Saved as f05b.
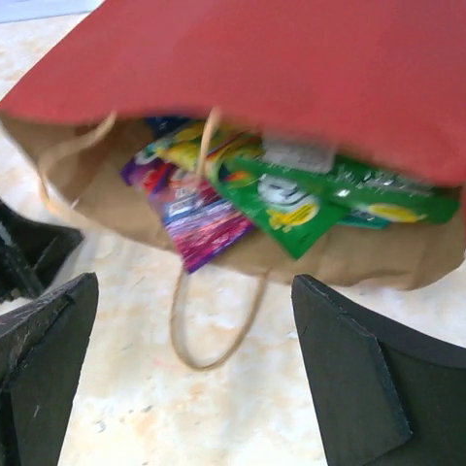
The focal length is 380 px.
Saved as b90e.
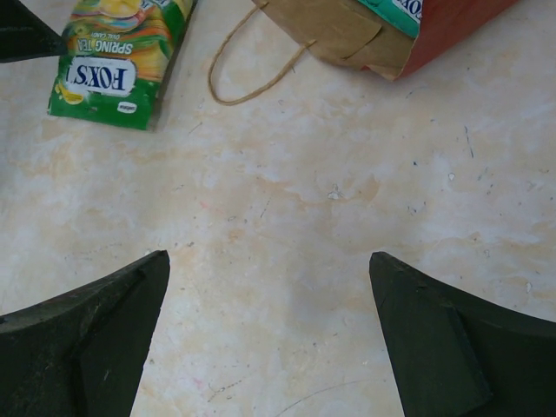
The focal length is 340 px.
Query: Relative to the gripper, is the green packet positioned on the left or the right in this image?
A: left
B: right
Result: A
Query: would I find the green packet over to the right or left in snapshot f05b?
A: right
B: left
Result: A
